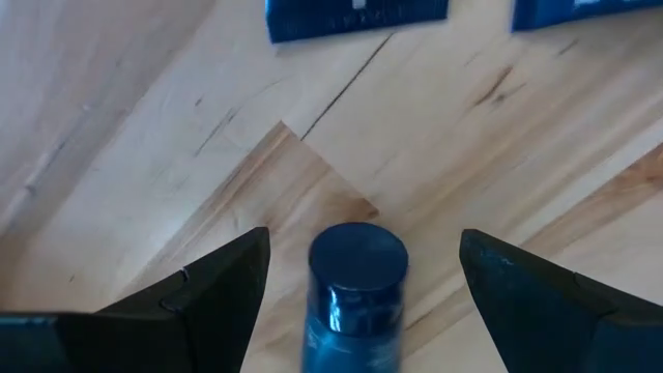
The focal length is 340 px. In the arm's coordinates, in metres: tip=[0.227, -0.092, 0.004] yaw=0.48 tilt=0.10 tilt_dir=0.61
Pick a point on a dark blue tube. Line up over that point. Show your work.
Dark blue tube: pixel (357, 254)
Where the gripper would land: (364, 248)
Gap right in the image ≈ -0.005 m
Gap up in the image ≈ 0.008 m
Image right, in the arm's axes = (cos(yaw), sin(yaw)) = (cos(0.48), sin(0.48)) = (0.887, 0.462)
Image up, in the arm's axes = (-sin(yaw), cos(yaw)) = (-0.462, 0.887)
Move = gap right · image right + gap up · image up = -0.005 · (0.887, 0.462) + 0.008 · (-0.462, 0.887) = (-0.008, 0.005) m
Goal = tip + move = (0.227, -0.092) + (-0.008, 0.005) = (0.219, -0.087) m
Length of the move = √((-0.008)² + 0.005²) = 0.009 m
Already lined up (within 0.02 m)? 0.009 < 0.02, so yes
